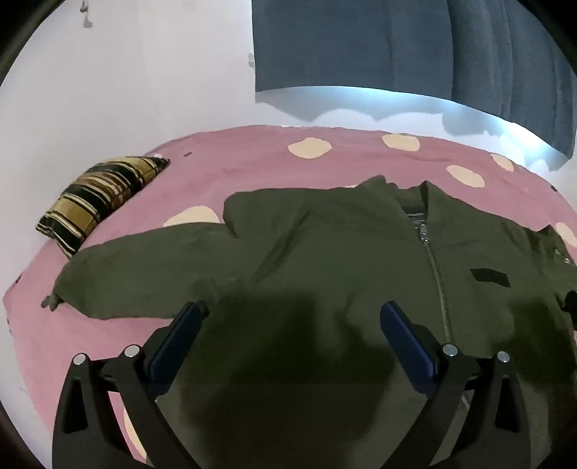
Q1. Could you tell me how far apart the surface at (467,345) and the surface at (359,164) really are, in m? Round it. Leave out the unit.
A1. 0.37

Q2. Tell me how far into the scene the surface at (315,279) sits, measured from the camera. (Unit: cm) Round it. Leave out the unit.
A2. 22

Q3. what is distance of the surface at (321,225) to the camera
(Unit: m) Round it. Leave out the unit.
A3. 0.28

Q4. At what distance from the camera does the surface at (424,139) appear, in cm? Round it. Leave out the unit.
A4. 50

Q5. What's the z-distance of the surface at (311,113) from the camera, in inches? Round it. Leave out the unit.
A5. 29

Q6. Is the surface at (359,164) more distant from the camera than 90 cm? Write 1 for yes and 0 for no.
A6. 0

